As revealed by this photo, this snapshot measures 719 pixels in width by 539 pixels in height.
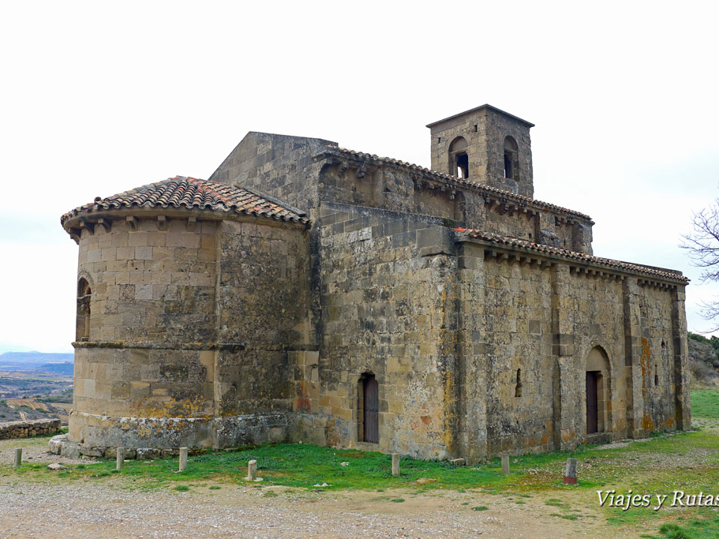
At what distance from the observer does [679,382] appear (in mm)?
18762

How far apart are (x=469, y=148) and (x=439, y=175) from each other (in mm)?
7190

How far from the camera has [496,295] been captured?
41.5ft

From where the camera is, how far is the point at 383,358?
12759 millimetres

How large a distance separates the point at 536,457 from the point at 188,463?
7162mm

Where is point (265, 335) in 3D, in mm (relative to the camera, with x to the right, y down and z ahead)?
(-2189, 1543, 13992)

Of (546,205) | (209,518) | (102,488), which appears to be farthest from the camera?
(546,205)

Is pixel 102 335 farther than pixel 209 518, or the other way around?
pixel 102 335

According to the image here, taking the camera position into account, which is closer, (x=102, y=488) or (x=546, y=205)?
(x=102, y=488)

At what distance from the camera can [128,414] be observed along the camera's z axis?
12662 mm

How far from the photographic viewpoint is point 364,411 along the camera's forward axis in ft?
43.7

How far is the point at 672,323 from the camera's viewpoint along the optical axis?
19042mm

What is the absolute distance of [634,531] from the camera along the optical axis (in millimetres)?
7510

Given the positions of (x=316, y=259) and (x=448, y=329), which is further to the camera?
(x=316, y=259)

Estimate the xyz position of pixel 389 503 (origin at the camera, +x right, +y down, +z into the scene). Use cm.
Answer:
(44, 345, 891)

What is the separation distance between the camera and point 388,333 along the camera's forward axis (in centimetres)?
1271

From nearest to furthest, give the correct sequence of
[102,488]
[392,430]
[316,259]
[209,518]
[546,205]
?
[209,518] → [102,488] → [392,430] → [316,259] → [546,205]

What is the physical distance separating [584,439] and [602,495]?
5.63 metres

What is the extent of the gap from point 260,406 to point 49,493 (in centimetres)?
493

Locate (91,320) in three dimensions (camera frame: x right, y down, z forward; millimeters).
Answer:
(-6038, 1135, 13457)

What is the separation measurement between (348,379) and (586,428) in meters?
6.15

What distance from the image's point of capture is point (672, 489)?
9.99 m

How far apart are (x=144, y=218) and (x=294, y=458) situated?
6095mm
